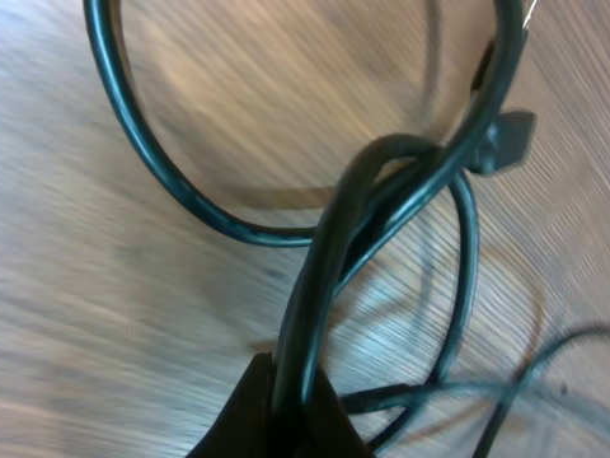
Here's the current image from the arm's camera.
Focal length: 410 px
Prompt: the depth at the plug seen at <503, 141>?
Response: ~15.5 cm.

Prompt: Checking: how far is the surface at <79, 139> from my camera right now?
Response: ~10.2 cm.

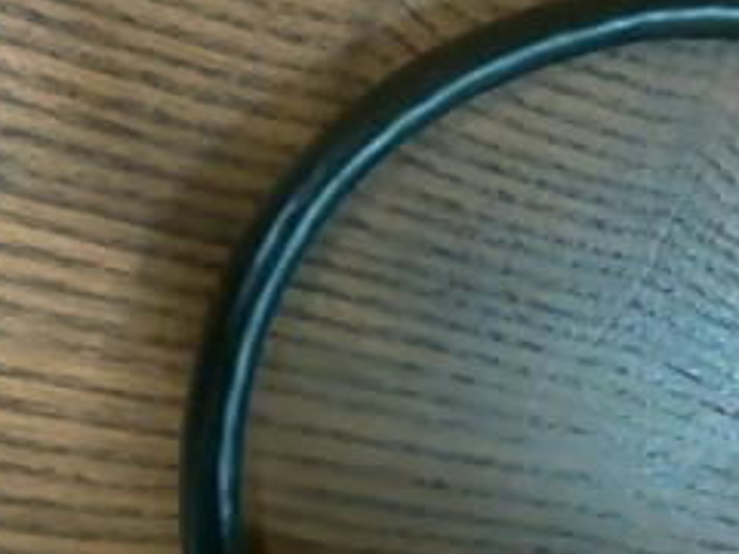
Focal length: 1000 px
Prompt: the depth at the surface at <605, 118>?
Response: ~9.8 cm.

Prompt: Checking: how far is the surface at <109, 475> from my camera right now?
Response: ~8.9 cm.

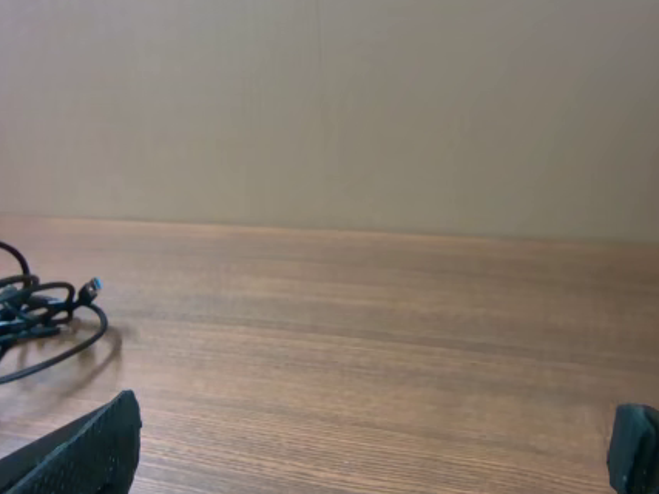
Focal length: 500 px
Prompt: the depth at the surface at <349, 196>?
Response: ~65.0 cm.

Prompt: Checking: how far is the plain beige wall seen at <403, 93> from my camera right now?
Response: ~57.3 cm.

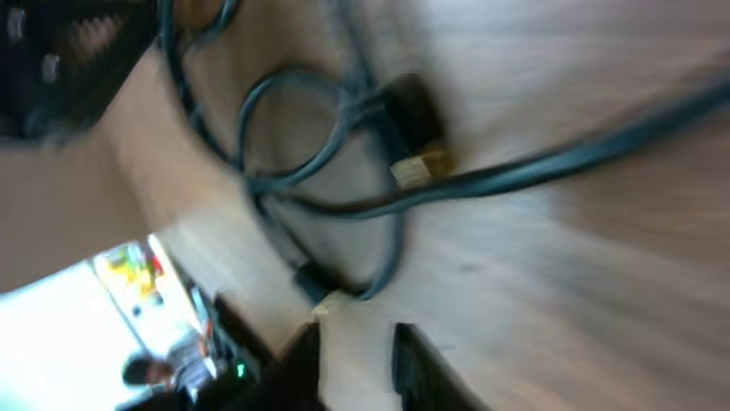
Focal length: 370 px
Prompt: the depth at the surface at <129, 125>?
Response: ~45.9 cm.

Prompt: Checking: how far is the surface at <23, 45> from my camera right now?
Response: ~16.7 cm.

